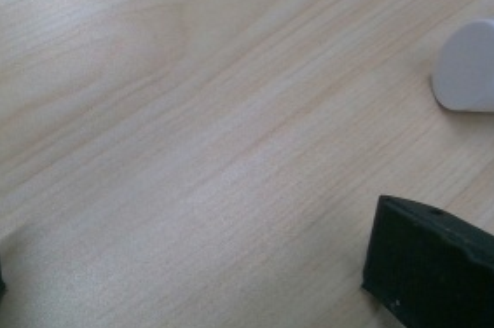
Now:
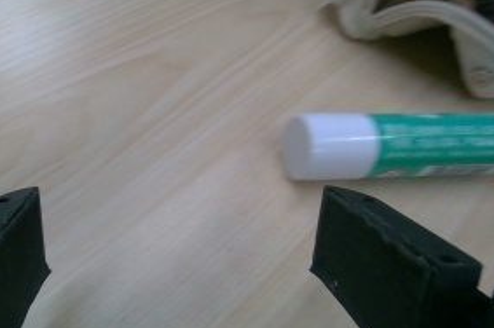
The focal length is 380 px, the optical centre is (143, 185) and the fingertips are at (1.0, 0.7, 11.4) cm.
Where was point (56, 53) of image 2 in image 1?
out of view
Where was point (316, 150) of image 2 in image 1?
out of view
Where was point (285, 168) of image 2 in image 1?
[436, 96]
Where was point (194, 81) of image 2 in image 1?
out of view
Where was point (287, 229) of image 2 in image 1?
[444, 170]
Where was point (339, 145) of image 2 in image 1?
out of view
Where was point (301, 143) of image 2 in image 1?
[480, 58]
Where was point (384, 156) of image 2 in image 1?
out of view
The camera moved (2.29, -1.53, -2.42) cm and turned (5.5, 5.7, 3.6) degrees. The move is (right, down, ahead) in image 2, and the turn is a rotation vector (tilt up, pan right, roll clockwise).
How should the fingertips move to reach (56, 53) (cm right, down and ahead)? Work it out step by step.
Match in image 1: out of view, so can't triangulate
Estimated depth ≈ 19.1 cm
Right of the camera = (x - centre x) × depth / focal length = (56 - 143) × 19.1 / 380 = -4.4 cm
Down from the camera = (y - centre y) × depth / focal length = (53 - 185) × 19.1 / 380 = -6.6 cm
From the fingertips = (right, down, depth) - fingertips = (-4.4, -6.6, 19.1) - (1.0, 0.7, 11.4) = (-5.4, -7.3, 7.7) cm
Between the fingers? no
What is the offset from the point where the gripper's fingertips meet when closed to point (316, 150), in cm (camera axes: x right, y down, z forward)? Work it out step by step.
Match in image 1: out of view, so can't triangulate
Estimated depth ≈ 13.6 cm
Right of the camera = (x - centre x) × depth / focal length = (316 - 143) × 13.6 / 380 = 6.2 cm
Down from the camera = (y - centre y) × depth / focal length = (150 - 185) × 13.6 / 380 = -1.3 cm
From the fingertips = (right, down, depth) - fingertips = (6.2, -1.3, 13.6) - (1.0, 0.7, 11.4) = (5.2, -2.0, 2.2) cm
Between the fingers? no
